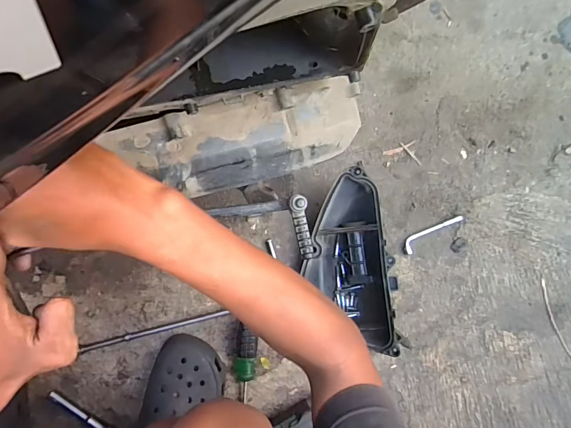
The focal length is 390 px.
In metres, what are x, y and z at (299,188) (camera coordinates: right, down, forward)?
(0.026, -0.044, 0.687)

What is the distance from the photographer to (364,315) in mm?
644

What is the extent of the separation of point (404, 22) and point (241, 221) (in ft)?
1.50

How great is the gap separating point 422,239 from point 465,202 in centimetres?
11.3

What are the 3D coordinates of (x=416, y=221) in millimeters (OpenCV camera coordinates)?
(234, 13, 690)

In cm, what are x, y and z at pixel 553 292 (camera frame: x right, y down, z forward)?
(50.4, 14.7, 71.0)

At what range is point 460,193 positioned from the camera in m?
0.71

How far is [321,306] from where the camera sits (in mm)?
361

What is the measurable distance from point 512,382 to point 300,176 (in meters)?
0.54

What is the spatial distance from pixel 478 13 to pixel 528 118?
0.718 ft

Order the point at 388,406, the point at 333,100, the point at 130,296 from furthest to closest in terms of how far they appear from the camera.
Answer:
1. the point at 130,296
2. the point at 333,100
3. the point at 388,406

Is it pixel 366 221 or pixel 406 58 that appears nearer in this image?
pixel 366 221

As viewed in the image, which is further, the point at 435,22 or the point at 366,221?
the point at 435,22

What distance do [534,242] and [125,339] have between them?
738 millimetres

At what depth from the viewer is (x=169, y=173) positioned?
366 mm

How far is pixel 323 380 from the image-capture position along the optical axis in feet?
1.14

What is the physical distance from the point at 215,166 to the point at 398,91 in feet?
1.52

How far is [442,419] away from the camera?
67.5cm

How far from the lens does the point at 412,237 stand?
68.1 cm

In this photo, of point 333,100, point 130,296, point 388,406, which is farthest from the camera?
point 130,296

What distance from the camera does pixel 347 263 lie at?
654mm

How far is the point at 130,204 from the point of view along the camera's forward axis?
262 millimetres
